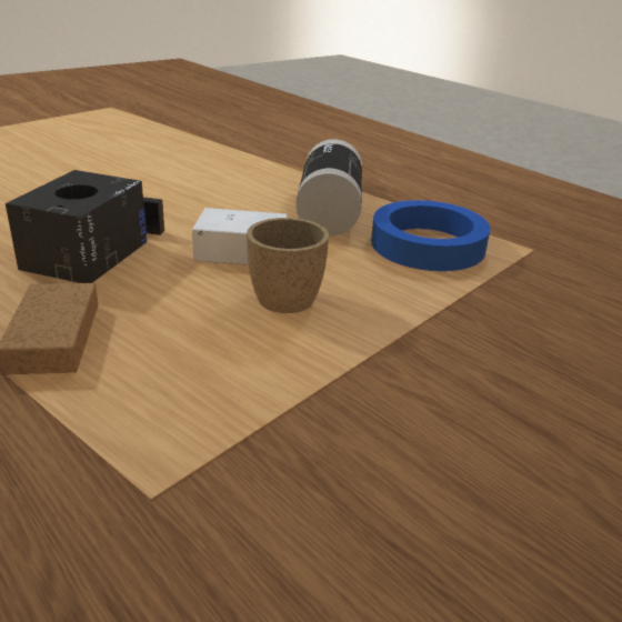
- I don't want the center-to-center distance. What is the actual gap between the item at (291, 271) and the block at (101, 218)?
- 120 mm
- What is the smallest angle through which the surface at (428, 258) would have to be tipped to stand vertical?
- 0 deg
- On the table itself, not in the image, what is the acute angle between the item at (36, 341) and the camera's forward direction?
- 8 deg
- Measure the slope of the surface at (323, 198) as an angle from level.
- 90 deg
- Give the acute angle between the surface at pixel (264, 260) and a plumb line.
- 2 deg
